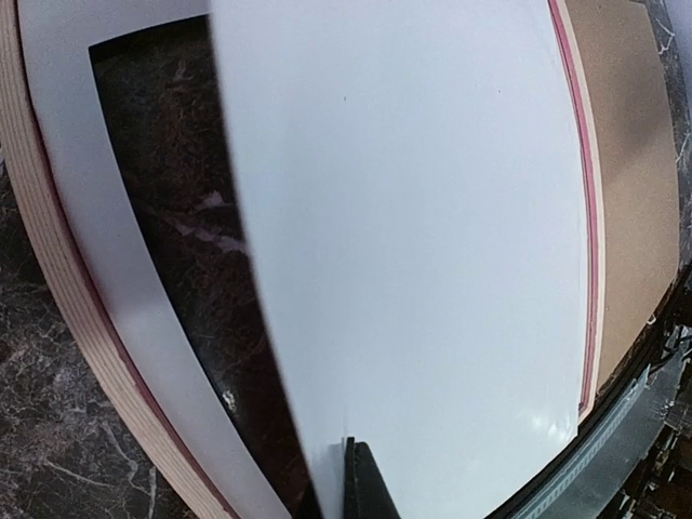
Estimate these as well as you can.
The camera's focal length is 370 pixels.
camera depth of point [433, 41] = 6 inches
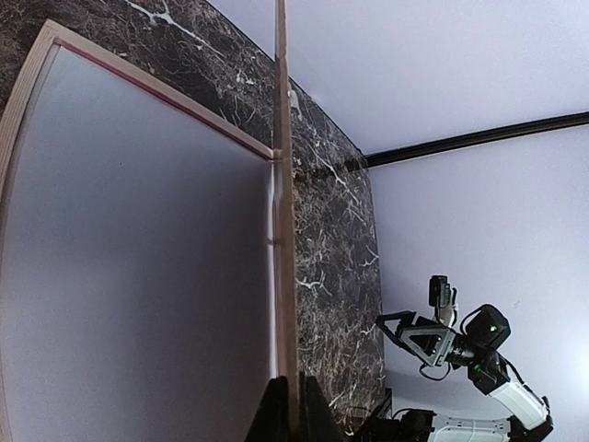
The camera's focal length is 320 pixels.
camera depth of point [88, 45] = 8 inches
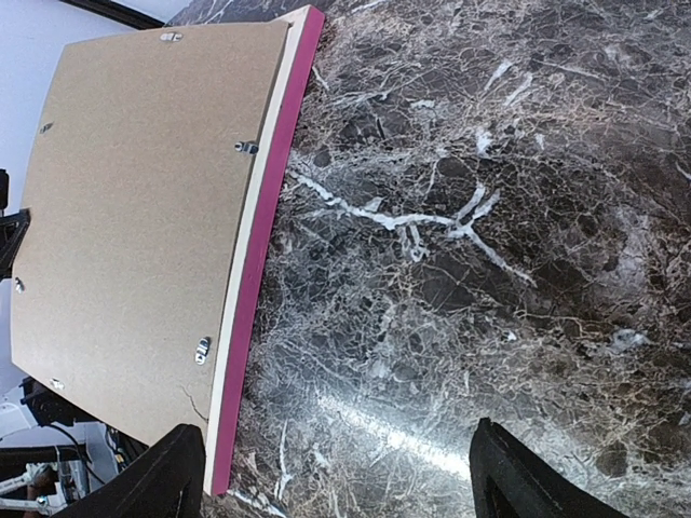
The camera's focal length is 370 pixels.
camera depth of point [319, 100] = 10 inches
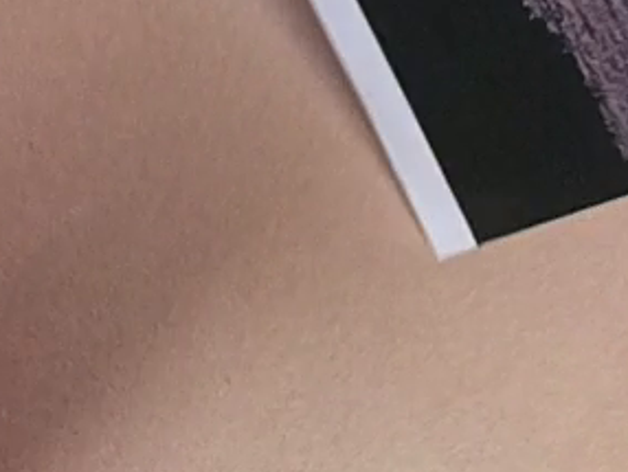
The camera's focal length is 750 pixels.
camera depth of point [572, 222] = 12 inches
